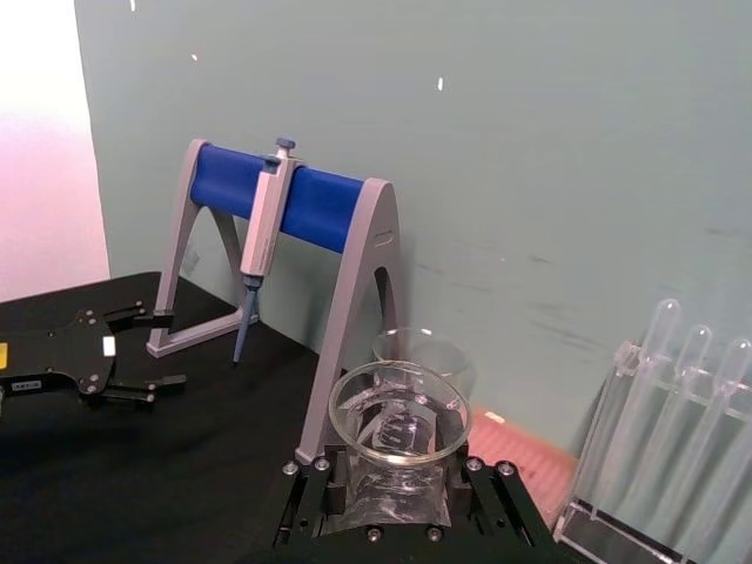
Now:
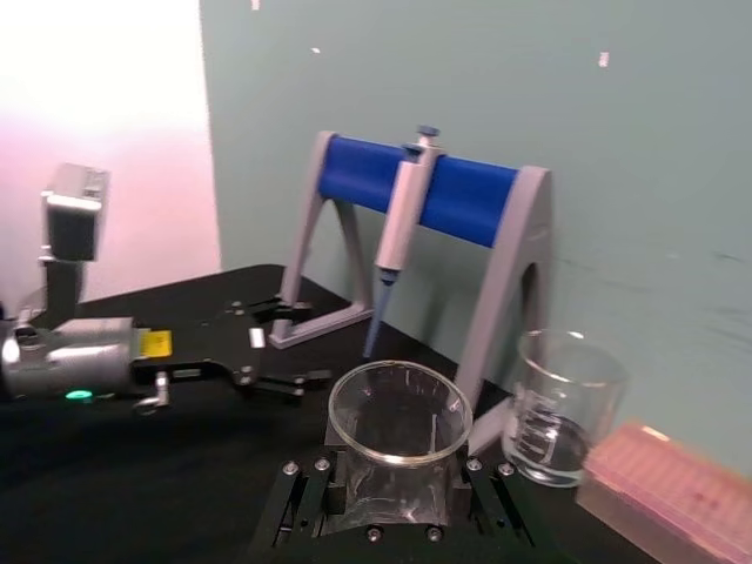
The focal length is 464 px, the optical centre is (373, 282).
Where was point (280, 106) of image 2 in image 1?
[161, 111]
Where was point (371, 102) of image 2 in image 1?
[247, 112]
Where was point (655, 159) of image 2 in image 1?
[484, 173]
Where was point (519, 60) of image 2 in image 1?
[373, 79]
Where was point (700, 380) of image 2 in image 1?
[529, 367]
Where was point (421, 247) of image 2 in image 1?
[298, 253]
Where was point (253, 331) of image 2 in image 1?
[105, 340]
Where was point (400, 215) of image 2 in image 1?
[259, 223]
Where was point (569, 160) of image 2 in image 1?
[418, 172]
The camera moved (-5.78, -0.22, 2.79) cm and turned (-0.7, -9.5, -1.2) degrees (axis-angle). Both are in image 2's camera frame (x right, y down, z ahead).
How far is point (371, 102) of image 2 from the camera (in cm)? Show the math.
In image 1: (247, 112)
Lens distortion: small
Corrected for the turn = (247, 112) rotated by (0.7, 9.5, 1.2) degrees = (330, 109)
Shift in x = 330 - 371 = -41 px
Pixels from centre = 330 - 373 = -43 px
Depth = (focal length * move right - pixels from centre * move ahead) / shift = (464 * (-5.78) - (-43) * 2.79) / (-41) = (-2681.92 - (-119.97)) / (-41) = -2561.95 / (-41) = 62.5 cm
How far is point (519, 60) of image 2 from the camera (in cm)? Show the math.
In image 1: (373, 79)
Lens distortion: small
Corrected for the turn = (373, 79) rotated by (0.7, 9.5, 1.2) degrees = (455, 70)
Shift in x = 455 - 519 = -64 px
Pixels from centre = 455 - 373 = 82 px
Depth = (focal length * move right - pixels from centre * move ahead) / shift = (464 * (-5.78) - 82 * 2.79) / (-64) = (-2681.92 - 228.78) / (-64) = -2910.7 / (-64) = 45.5 cm
